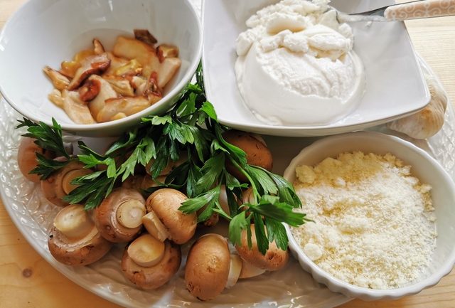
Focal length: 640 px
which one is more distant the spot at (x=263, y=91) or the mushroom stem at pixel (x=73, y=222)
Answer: spot at (x=263, y=91)
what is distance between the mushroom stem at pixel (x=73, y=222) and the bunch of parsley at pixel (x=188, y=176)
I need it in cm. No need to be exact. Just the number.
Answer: 8
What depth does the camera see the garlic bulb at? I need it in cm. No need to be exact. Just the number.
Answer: 49
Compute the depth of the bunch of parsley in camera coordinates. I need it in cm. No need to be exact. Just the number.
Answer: 45
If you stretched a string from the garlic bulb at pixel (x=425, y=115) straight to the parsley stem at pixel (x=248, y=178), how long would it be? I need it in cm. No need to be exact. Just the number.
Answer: 16
